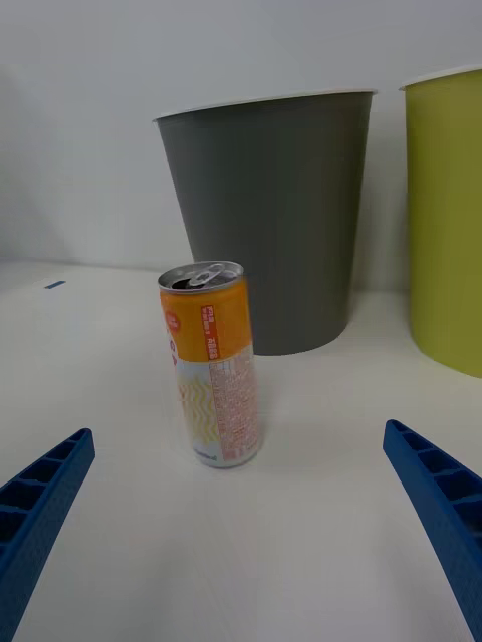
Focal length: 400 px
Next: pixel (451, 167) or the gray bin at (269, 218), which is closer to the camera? pixel (451, 167)
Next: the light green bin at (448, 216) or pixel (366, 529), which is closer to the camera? pixel (366, 529)
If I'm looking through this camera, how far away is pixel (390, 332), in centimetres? ~41.8 centimetres
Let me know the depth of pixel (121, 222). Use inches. ~27.1 inches
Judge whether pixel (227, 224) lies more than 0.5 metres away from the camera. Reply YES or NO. NO
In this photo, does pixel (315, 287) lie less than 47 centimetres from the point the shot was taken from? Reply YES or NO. YES
